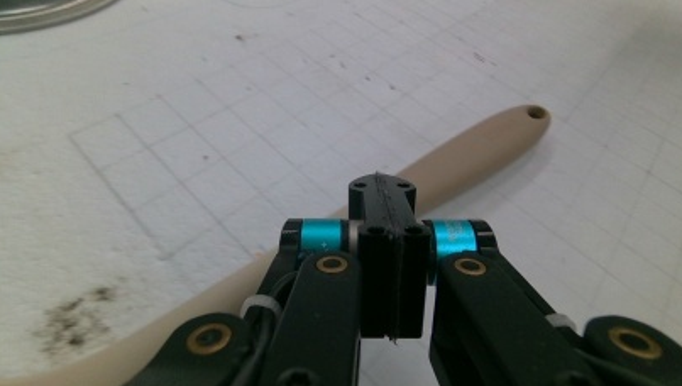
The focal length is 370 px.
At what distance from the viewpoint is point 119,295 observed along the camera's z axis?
0.378ft

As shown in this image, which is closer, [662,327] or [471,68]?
[662,327]

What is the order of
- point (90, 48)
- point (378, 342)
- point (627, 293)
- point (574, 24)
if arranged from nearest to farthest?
point (378, 342), point (627, 293), point (90, 48), point (574, 24)

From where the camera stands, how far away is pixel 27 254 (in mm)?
118

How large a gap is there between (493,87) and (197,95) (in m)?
0.163

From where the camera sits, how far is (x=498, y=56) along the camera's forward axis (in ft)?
0.770

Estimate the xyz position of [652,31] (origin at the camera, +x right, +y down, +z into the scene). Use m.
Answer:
(0.257, -0.133, 0.298)

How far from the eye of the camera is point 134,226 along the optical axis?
5.09 inches

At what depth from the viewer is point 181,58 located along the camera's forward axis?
186mm

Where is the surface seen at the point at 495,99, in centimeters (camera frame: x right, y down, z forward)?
(8.7, -5.3, 20.7)

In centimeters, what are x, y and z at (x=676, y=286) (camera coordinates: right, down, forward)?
(13.8, 3.9, 14.9)

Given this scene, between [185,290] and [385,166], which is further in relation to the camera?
[385,166]

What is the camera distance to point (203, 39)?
0.649 ft

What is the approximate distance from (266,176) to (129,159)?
0.054 meters

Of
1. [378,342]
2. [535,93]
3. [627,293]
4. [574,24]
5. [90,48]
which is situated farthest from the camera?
[574,24]

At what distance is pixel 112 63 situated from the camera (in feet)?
0.578

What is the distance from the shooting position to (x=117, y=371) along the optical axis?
0.285 ft

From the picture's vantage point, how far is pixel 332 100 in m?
0.184

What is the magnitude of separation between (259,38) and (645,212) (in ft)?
0.710

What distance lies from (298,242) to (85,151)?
0.370ft

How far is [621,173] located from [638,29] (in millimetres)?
194

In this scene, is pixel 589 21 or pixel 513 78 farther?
pixel 589 21

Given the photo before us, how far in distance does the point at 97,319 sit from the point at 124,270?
1.6 cm
